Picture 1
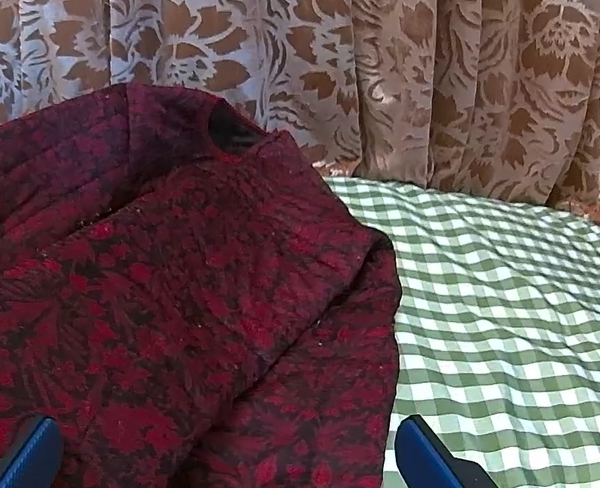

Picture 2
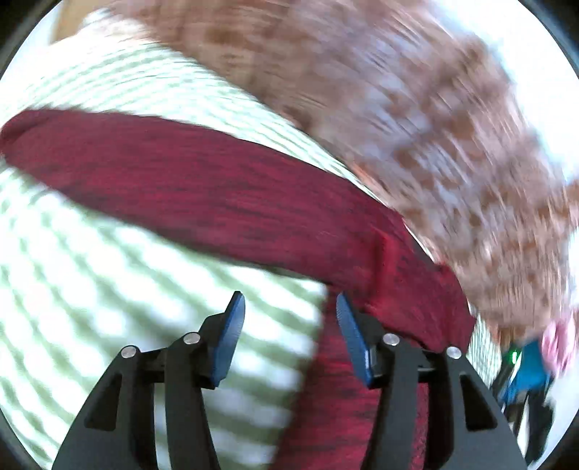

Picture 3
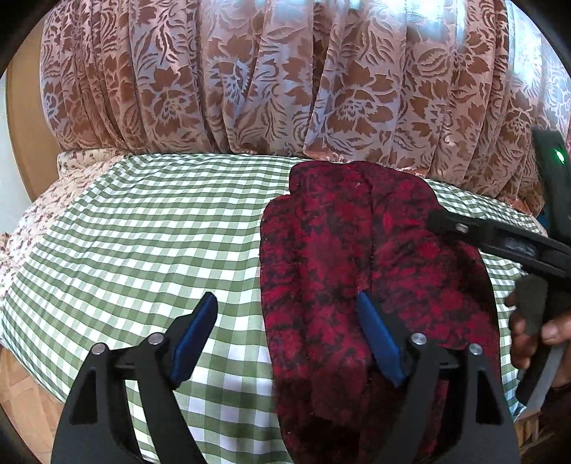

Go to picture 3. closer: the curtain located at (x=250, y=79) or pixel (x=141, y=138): The curtain located at (x=250, y=79)
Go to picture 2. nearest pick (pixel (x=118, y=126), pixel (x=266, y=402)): Pixel (x=266, y=402)
